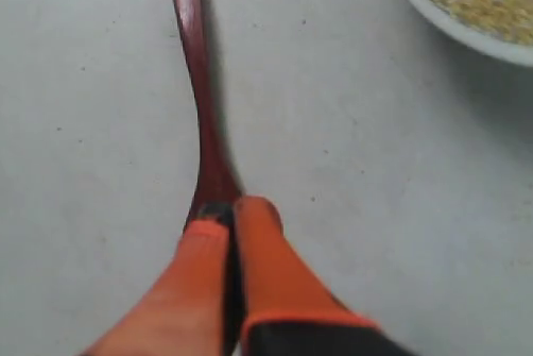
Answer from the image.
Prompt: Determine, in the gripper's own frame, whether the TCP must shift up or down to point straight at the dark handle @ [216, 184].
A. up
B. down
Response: B

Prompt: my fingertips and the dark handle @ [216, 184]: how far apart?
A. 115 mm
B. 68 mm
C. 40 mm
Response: A

